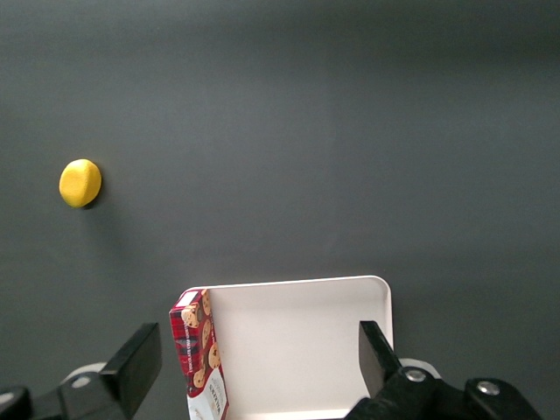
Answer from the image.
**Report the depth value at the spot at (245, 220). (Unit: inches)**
23.5in

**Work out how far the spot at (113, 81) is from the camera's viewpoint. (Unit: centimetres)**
58.0cm

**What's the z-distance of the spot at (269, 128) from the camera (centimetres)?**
57.6cm

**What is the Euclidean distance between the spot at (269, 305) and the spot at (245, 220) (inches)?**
6.4in

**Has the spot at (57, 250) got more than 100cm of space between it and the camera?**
no

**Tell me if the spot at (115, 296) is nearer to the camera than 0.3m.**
no

